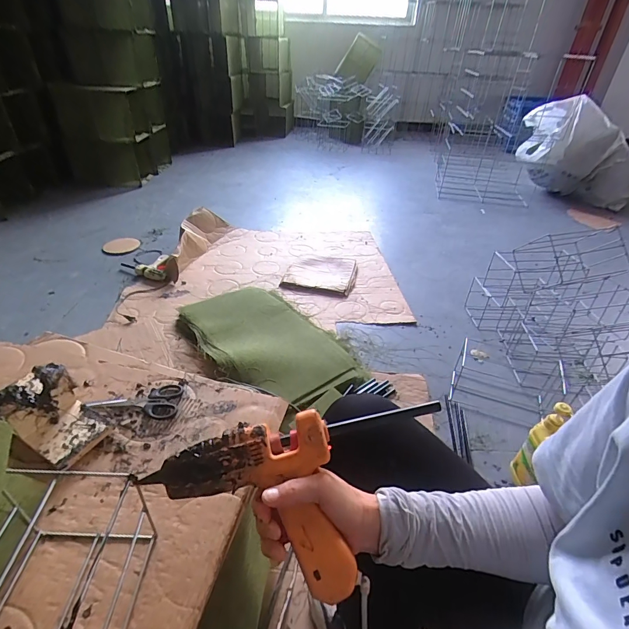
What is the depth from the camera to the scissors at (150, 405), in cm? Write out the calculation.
Opposite edges: (87, 407), (185, 384)
Real span across the view: about 15.9 cm
Apparent span = sqrt((185 - 87)^2 + (407 - 384)^2) = 101 px
Focal length: about 370 px
Distance = focal length * real span / apparent span = 370 * 15.9 / 101 = 58.2 cm
